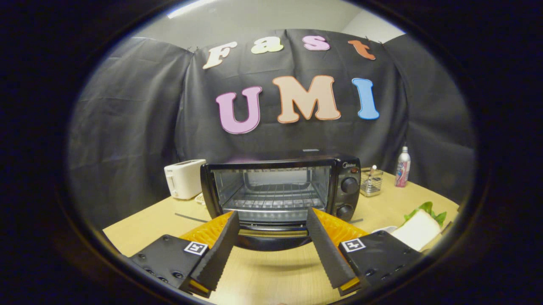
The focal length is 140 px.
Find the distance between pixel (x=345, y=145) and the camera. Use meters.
Estimated at 0.698 m.
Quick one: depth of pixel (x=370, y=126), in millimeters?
Pixel (x=370, y=126) sits about 654 mm away.
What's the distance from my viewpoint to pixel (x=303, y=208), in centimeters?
31.5 cm, roughly.
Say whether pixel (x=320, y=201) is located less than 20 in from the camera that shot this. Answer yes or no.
yes
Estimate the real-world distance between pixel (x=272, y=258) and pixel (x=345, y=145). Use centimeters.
Approximately 70.1 cm.
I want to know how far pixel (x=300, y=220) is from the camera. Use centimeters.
That's 29.0 cm.
